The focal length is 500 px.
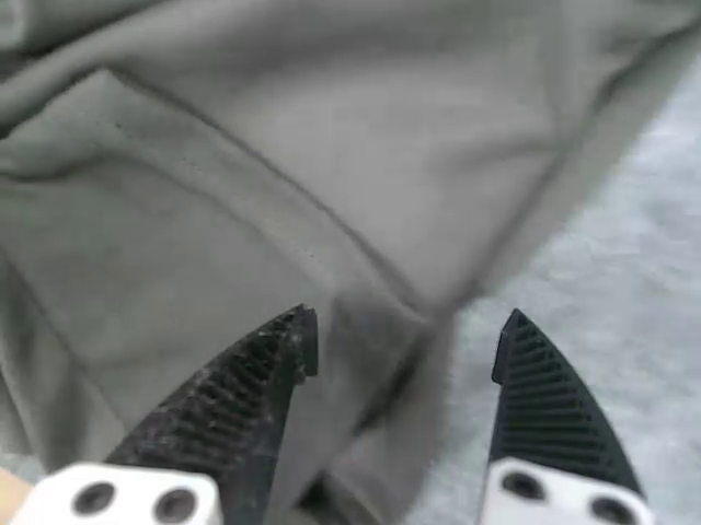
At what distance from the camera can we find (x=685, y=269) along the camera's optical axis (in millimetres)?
145

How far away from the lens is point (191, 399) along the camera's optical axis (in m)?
0.095

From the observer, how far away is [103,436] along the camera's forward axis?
0.166m

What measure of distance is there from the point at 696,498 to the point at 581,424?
0.120m

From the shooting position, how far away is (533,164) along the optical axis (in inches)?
5.53

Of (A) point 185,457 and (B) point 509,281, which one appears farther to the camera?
(B) point 509,281

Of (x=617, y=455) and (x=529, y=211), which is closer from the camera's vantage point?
(x=617, y=455)

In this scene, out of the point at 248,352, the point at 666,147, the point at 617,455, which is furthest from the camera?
the point at 666,147

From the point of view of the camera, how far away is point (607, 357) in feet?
0.507

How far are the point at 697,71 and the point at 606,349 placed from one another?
0.267 feet

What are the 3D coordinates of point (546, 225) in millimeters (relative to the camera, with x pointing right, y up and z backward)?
(58, 9, -145)

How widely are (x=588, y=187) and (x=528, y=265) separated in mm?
27

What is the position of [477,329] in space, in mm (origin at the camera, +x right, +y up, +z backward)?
(41, -22, -155)

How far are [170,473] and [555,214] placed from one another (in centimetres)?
11.9

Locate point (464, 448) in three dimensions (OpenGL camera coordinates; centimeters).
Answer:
(4.0, -6.4, -16.7)

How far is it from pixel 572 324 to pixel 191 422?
11.6cm

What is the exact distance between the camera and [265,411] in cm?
9.7

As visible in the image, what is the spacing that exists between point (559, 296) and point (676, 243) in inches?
1.38

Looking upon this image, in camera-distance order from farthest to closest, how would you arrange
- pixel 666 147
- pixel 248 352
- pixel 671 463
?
pixel 671 463 > pixel 666 147 > pixel 248 352

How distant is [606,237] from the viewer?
14.4 centimetres

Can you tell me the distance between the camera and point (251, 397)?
0.099 m

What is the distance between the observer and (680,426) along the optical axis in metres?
0.159

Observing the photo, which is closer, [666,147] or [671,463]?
[666,147]
